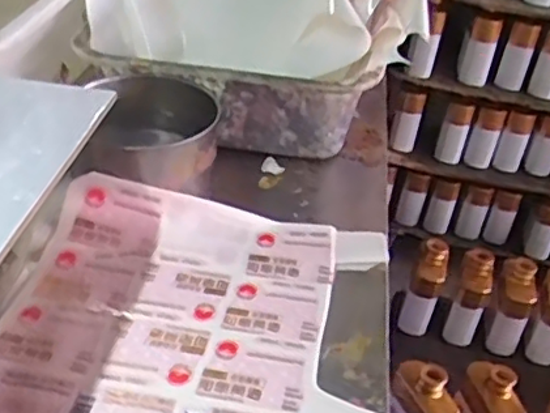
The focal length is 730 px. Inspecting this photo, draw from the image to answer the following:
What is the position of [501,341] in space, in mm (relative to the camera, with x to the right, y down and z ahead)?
(395, 237, 1275)

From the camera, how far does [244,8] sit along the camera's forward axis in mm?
803

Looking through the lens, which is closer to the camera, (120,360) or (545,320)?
(120,360)

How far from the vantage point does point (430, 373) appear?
1.00 metres

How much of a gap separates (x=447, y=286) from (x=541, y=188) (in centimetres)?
36.9

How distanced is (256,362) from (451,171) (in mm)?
1032

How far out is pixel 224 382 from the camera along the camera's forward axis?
1.671 ft

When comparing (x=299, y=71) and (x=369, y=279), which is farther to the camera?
(x=299, y=71)

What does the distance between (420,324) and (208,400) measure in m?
0.82

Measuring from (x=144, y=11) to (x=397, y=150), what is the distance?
78.4 centimetres

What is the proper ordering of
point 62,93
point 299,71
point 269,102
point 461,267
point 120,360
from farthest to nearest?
1. point 461,267
2. point 299,71
3. point 269,102
4. point 62,93
5. point 120,360

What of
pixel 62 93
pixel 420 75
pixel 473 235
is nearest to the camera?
pixel 62 93

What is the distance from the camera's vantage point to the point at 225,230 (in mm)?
646

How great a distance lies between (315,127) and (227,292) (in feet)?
0.70

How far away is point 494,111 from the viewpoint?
1.42 m

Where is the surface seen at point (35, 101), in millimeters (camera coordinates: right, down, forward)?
(-184, -81, 568)

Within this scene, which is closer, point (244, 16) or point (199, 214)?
point (199, 214)

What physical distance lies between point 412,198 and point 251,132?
2.899 feet

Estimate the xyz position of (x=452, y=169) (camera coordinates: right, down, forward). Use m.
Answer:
(0.358, -0.075, 1.469)

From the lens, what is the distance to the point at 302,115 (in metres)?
0.71

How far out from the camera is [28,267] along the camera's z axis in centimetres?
60.5

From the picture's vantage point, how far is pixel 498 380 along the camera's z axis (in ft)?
3.35

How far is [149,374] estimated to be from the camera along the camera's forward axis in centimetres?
51.4
